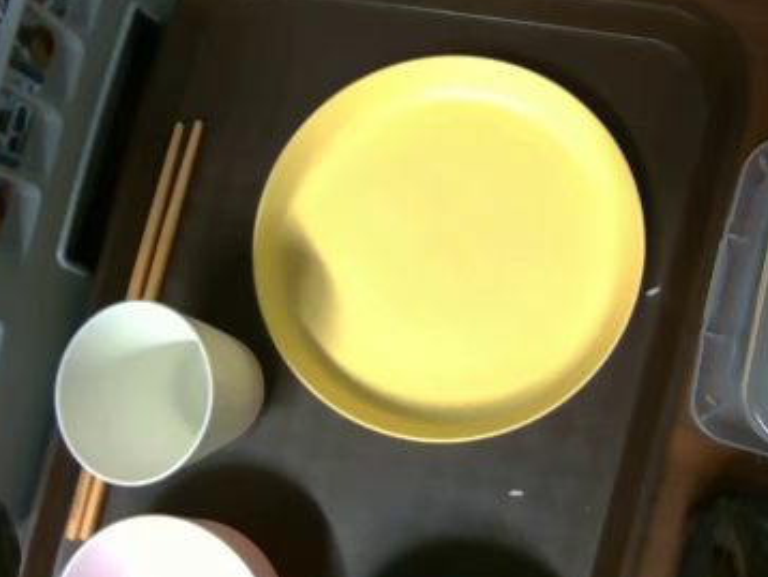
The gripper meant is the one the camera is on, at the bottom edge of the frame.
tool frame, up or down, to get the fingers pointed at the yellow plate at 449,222 down
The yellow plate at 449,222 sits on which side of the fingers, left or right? right
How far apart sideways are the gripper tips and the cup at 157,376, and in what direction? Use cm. 9.8 centimeters to the left
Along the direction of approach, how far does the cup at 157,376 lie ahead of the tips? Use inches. 9.0 inches
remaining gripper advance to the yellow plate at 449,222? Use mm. 262 millimeters
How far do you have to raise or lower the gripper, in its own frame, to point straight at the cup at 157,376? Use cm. 10.6 centimeters down
